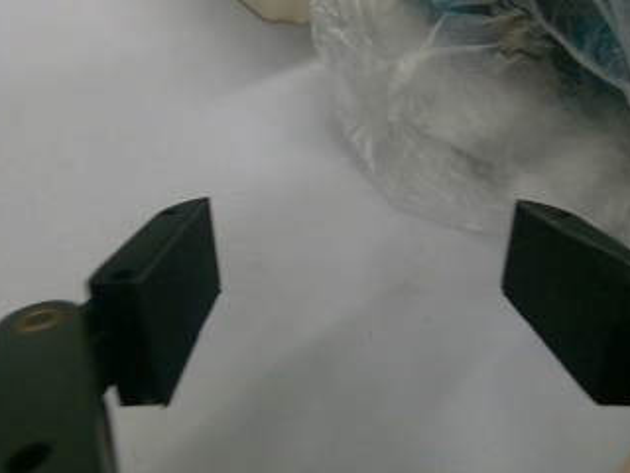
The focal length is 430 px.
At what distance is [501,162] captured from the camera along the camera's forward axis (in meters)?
0.194

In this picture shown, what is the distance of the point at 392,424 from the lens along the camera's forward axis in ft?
0.442

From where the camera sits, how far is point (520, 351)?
0.150 metres

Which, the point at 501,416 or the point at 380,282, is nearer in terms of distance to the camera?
the point at 501,416

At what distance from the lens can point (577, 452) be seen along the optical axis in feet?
0.429

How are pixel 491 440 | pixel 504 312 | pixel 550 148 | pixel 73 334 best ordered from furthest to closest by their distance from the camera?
pixel 550 148, pixel 504 312, pixel 491 440, pixel 73 334

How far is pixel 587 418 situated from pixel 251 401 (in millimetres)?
111

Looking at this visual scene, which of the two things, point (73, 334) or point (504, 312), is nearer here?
point (73, 334)

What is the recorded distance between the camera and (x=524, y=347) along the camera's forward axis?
151 mm

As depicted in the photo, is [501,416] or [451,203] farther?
[451,203]

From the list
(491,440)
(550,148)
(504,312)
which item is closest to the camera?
(491,440)

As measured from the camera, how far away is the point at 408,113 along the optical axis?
0.205m

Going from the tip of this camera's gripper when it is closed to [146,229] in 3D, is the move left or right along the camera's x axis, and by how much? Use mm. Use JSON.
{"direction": "left", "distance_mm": 50}

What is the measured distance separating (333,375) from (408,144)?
4.47 inches

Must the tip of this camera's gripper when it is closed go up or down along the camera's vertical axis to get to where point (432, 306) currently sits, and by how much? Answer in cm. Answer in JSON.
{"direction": "down", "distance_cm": 2.4}

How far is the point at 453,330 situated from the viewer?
154mm

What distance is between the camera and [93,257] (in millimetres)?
169

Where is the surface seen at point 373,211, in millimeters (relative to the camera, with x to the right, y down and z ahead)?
(26, -11, 186)

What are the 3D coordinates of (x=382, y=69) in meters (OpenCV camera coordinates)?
(0.034, -0.082, 0.210)

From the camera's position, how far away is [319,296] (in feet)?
0.528

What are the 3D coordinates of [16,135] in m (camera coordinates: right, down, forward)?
(-0.141, -0.048, 0.207)

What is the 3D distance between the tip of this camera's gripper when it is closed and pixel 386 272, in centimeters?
6.0

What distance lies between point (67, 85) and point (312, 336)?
19.0 centimetres

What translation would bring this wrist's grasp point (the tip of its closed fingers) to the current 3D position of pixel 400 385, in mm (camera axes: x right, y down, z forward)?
(14, 48, 31)

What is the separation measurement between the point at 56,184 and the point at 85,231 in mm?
32

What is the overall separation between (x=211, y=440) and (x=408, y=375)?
66 millimetres

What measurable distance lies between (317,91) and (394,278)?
4.80 inches
